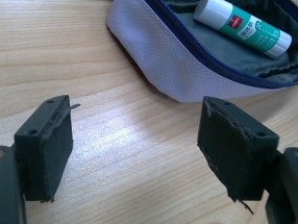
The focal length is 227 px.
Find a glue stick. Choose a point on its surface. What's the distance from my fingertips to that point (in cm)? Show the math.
Where the fingertips would meet: at (131, 105), depth ≈ 10.8 cm
Glue stick: at (242, 24), depth ≈ 21.1 cm
Ahead = object depth − fingertip depth = 21.1 − 10.8 = 10.3 cm
Right of the fingertips ≈ 10.9 cm
Down from the fingertips ≈ -8.1 cm
Total distance = √(ahead² + right² + down²) = √(10.3² + 10.9² + (-8.1)²) = 17.0 cm
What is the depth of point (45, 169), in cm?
7.1
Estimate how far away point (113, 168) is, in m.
0.120
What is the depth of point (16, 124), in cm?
11.3
